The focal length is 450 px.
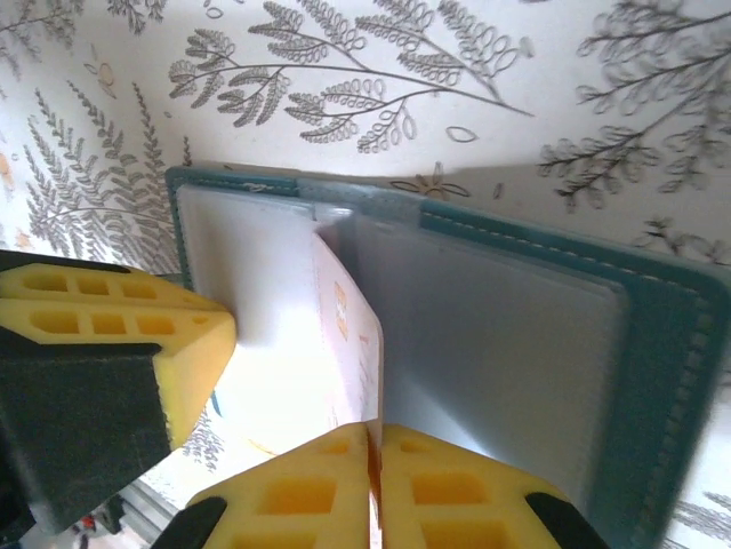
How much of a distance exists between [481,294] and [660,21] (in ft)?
0.196

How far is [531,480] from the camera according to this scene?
2.59 inches

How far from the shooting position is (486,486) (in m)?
0.066

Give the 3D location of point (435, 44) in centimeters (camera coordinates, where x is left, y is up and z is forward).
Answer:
(-1.4, 4.7, 9.1)

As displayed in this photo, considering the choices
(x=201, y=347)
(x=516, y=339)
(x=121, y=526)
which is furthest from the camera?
(x=121, y=526)

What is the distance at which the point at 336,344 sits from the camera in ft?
0.394

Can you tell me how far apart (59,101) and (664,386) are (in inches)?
8.87

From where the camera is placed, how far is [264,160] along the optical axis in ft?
0.423

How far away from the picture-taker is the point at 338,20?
101 mm

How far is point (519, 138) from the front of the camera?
8.9 cm

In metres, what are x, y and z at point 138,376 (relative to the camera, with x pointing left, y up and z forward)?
(0.056, -0.025, 0.108)

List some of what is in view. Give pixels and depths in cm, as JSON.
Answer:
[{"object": "holder", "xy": [668, 343], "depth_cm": 8.6}]

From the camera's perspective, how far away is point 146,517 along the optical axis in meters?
0.308

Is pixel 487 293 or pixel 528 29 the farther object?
pixel 487 293

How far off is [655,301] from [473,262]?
0.120 ft

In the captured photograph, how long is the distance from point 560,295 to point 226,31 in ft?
0.357

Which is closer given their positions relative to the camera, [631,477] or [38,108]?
[631,477]

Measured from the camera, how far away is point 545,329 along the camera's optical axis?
9.8cm
